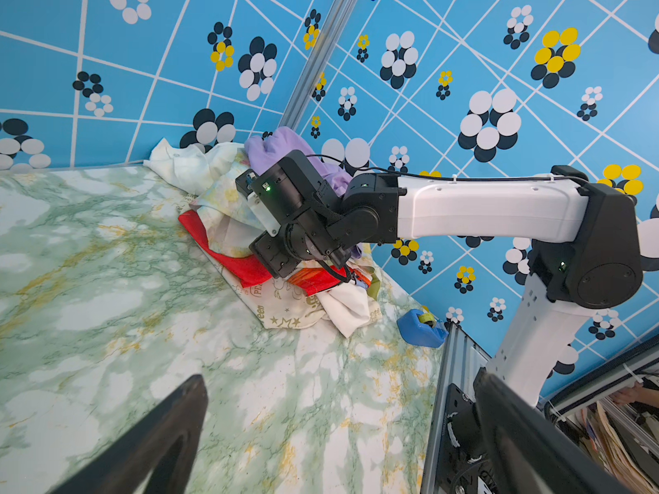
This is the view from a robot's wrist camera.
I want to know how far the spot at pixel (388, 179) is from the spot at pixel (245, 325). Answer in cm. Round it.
Approximately 30 centimeters.
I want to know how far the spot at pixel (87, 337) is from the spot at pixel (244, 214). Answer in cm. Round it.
Approximately 25 centimeters.
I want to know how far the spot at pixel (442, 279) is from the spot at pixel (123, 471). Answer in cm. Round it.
Approximately 79 centimeters.
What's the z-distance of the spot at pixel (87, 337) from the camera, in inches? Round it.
Approximately 13 inches.
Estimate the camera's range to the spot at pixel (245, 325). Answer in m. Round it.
Approximately 0.44 meters.
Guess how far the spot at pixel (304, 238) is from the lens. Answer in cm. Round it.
Approximately 34 centimeters.
